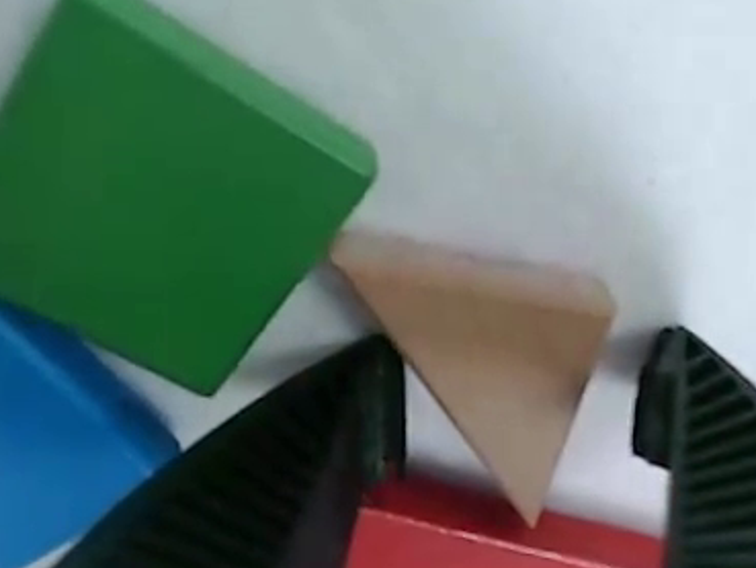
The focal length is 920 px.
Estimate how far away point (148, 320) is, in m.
0.124
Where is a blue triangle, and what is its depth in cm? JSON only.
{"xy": [37, 433], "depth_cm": 13.3}
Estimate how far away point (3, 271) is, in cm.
11.9
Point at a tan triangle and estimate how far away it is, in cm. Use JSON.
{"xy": [486, 349], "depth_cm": 13.0}
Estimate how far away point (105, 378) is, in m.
0.136
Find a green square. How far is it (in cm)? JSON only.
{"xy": [144, 212], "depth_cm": 11.7}
